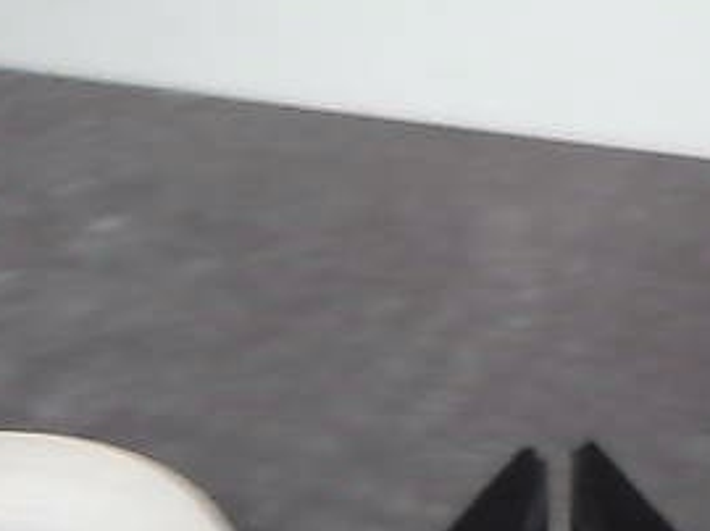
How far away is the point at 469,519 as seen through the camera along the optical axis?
10.6 centimetres

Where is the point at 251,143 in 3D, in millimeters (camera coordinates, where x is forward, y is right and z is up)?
(810, -68, 82)

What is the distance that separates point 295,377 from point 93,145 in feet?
1.068

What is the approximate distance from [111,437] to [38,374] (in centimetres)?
6.6

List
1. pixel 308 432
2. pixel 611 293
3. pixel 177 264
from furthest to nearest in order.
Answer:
pixel 177 264 → pixel 611 293 → pixel 308 432

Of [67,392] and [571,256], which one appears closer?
[67,392]

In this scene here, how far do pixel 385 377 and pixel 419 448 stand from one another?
0.056 m

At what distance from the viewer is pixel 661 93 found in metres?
0.738

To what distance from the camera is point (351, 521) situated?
46.8 centimetres

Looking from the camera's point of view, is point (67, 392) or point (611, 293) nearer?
point (67, 392)

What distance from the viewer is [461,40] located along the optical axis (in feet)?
2.563

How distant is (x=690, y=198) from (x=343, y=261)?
0.215m

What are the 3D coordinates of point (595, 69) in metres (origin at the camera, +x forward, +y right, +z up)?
(0.749, 0.154, 0.127)

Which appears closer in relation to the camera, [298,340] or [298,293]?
[298,340]

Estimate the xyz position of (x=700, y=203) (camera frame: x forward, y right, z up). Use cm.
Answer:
(68.8, 20.5, 3.6)

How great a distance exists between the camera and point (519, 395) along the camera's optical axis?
1.741 ft

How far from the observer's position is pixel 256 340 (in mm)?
589

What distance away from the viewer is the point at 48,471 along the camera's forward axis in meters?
0.468

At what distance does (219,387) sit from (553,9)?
34.2 cm

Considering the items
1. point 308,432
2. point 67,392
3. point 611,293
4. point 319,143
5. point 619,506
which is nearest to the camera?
point 619,506

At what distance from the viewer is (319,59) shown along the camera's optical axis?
83.5 cm

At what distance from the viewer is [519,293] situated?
612 millimetres

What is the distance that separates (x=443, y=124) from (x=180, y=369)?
31.7cm
